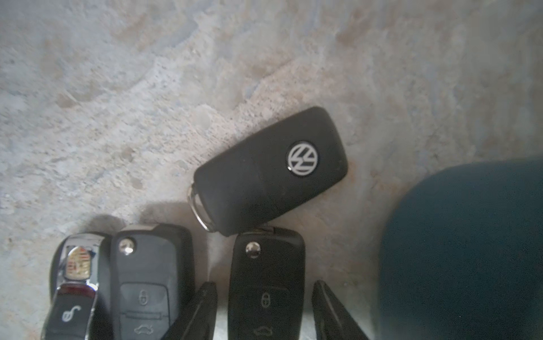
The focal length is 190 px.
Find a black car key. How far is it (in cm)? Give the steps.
Position in the image: (268, 261)
Opposite edges: (230, 282), (304, 286)
Size in the image = √((304 − 230)² + (286 − 282)²) = 74 px
True size ≈ 3.1 cm
Depth = focal length × true size ÷ size in the image = 190 × 3.1 ÷ 74 = 8.0 cm
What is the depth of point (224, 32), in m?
0.092
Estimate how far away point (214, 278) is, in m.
0.101
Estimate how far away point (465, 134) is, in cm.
9.8
